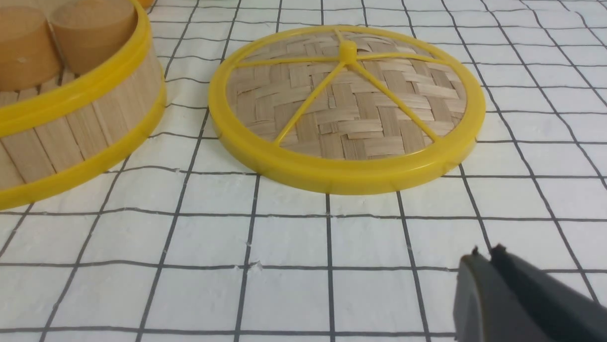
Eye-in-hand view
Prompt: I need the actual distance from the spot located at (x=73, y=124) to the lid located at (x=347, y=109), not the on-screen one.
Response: A straight line from the spot located at (x=73, y=124) to the lid located at (x=347, y=109) would be 188 millimeters long.

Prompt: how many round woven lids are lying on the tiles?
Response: just one

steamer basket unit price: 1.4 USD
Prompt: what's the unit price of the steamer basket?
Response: The steamer basket is 1.4 USD per unit.

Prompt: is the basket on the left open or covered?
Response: It's open, with brown round things visible inside.

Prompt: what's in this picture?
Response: A yellow-rimmed woven lid lies on a white tiled surface beside a matching basket holding brown round items, with a dark gripper part at the lower right.

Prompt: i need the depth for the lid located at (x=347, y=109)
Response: The scene depth at the lid located at (x=347, y=109) is 336 millimeters.

